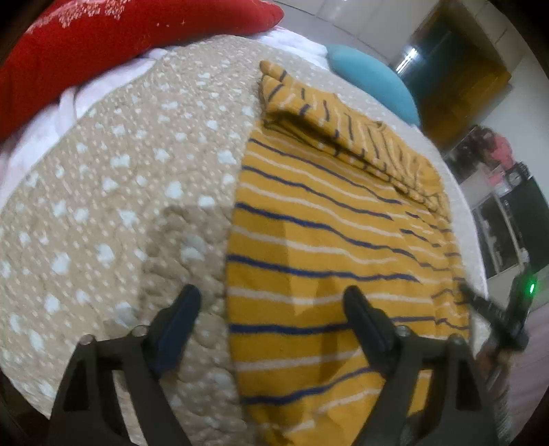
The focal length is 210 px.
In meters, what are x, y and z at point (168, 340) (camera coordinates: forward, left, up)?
(0.067, 0.040, -0.043)

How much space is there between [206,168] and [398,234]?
0.684 feet

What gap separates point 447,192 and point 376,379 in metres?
0.567

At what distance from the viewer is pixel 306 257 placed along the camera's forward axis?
149 millimetres

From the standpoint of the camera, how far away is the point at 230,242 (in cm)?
13.4

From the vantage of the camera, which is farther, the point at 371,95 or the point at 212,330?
the point at 371,95

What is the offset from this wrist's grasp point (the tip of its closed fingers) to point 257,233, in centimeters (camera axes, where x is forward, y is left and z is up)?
(1.3, 0.9, 3.3)

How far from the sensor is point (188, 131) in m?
0.176

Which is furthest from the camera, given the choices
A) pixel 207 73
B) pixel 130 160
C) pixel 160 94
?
pixel 207 73

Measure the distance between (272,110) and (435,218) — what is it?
306mm

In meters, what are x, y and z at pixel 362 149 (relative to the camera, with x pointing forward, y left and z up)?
(0.229, -0.112, 0.099)

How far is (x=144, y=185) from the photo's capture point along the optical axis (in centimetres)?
13.3

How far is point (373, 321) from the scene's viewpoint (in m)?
0.078

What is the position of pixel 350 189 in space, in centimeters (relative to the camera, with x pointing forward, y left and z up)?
(21.7, -8.7, 4.4)

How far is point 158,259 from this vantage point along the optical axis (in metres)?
0.113

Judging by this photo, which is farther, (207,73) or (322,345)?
(207,73)

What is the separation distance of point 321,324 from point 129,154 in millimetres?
194

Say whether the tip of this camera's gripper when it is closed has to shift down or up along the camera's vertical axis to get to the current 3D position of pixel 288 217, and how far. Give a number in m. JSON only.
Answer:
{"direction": "up", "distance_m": 0.044}

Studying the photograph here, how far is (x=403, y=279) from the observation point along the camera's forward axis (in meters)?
0.161

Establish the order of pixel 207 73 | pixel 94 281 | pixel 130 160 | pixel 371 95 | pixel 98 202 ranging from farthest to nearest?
pixel 371 95 > pixel 207 73 > pixel 130 160 > pixel 98 202 > pixel 94 281

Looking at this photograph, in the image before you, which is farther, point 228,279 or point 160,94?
point 160,94

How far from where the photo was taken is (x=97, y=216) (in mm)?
105

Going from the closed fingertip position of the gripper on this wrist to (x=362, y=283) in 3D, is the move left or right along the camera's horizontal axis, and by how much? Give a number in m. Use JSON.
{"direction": "right", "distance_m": 0.070}

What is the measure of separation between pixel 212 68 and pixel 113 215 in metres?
0.278

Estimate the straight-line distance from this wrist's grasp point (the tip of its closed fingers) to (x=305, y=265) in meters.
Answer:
0.030

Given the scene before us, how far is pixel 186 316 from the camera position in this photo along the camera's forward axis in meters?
0.085

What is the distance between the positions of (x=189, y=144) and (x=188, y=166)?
0.029 meters
